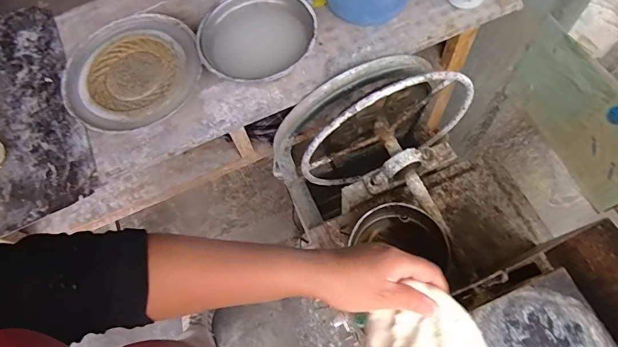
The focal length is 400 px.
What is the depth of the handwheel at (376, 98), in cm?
63.6
